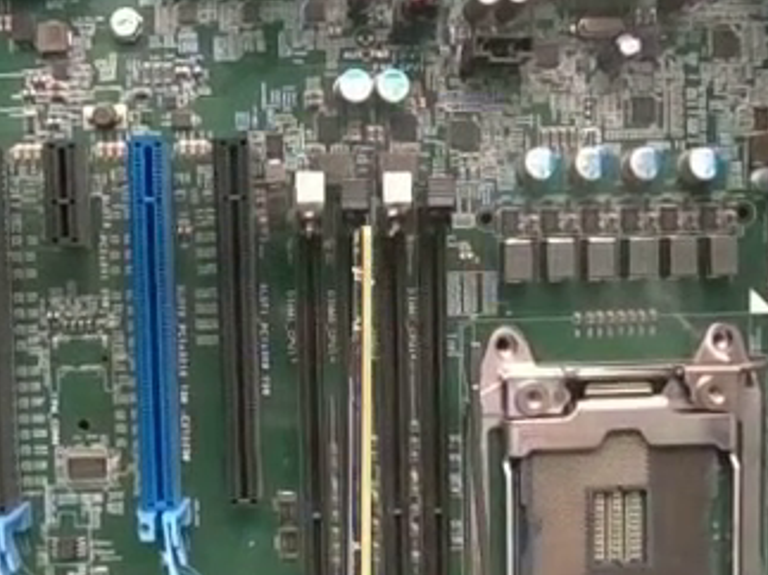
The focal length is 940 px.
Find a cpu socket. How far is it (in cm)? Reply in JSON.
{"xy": [624, 526], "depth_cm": 24.2}
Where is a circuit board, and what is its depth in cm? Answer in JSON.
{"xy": [24, 105], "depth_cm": 23.2}
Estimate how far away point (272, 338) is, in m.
0.24
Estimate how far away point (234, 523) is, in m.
0.24
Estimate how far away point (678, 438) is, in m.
0.24
